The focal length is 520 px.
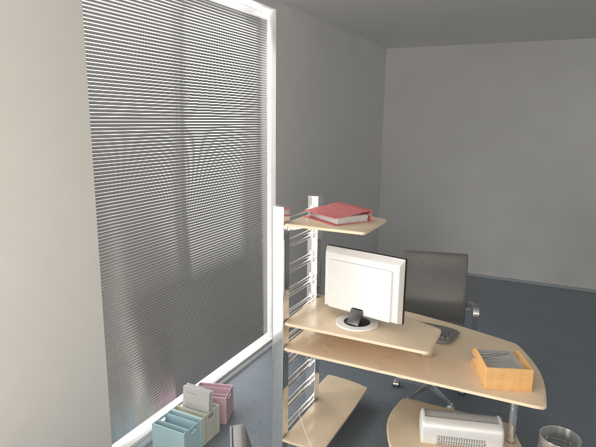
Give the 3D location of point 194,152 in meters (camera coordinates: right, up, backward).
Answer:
(-0.72, 0.49, -3.58)

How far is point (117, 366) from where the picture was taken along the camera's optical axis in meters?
3.11

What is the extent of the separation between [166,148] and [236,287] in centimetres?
142

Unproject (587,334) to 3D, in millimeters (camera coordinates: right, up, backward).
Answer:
(2850, -1091, -5080)

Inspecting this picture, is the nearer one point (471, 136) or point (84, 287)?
point (84, 287)

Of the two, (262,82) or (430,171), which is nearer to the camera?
(262,82)

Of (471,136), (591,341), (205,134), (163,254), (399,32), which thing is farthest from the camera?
(471,136)

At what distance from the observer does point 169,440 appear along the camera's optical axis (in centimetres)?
314

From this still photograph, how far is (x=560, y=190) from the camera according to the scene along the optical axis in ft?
20.8

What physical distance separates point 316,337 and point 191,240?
1.15m

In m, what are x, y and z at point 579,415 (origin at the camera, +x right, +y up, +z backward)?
(2.00, -1.37, -3.67)

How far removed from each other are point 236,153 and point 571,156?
4.36m

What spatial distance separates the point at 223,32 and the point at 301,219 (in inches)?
65.3

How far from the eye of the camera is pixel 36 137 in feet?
7.89

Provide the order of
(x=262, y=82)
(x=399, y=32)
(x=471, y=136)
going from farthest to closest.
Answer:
(x=471, y=136) → (x=399, y=32) → (x=262, y=82)

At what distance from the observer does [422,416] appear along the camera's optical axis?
287 centimetres

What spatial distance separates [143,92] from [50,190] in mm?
895

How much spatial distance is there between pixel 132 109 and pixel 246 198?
142 cm

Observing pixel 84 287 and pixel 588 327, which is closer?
pixel 84 287

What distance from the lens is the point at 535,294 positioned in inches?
245

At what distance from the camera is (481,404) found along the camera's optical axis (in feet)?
12.4

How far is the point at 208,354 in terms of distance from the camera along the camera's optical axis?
3976 millimetres

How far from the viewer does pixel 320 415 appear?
3384 millimetres
